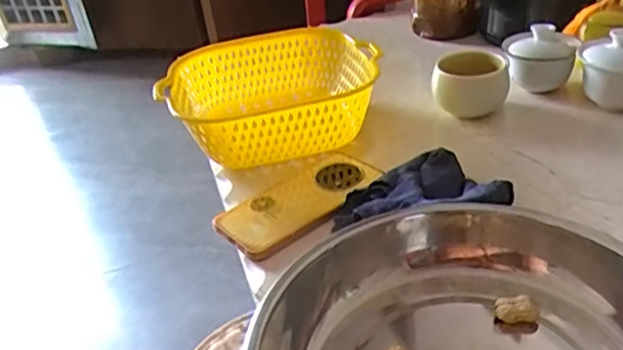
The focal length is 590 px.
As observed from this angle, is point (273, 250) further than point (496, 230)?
Yes

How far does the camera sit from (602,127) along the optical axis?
0.638 meters

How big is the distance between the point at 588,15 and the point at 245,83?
0.432 meters

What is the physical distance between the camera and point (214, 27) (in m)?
2.252

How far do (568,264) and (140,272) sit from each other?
104.8cm

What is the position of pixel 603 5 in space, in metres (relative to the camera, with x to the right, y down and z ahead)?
(0.351, -0.204, 0.711)

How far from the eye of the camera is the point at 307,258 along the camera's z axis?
437 millimetres

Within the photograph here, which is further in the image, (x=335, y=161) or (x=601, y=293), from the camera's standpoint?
(x=335, y=161)

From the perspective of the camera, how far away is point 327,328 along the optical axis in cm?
42.1

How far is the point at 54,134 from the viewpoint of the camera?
6.205ft

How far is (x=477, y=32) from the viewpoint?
34.95 inches

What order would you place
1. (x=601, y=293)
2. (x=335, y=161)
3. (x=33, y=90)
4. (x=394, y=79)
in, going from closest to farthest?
(x=601, y=293), (x=335, y=161), (x=394, y=79), (x=33, y=90)

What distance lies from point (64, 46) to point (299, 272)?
1926mm

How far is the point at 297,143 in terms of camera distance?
0.618 m

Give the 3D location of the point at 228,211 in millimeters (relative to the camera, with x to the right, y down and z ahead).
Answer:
(-79, 35, 570)

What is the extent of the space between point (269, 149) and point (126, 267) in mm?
786

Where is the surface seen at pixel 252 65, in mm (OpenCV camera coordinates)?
(-77, -142, 767)

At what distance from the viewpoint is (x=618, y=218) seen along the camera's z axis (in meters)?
0.501

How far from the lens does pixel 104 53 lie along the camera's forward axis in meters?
2.145

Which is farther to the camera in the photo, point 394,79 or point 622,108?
point 394,79

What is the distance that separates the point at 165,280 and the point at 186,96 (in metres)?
0.605

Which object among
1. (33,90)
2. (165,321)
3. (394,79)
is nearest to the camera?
(394,79)

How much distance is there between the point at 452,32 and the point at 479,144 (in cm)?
30.3
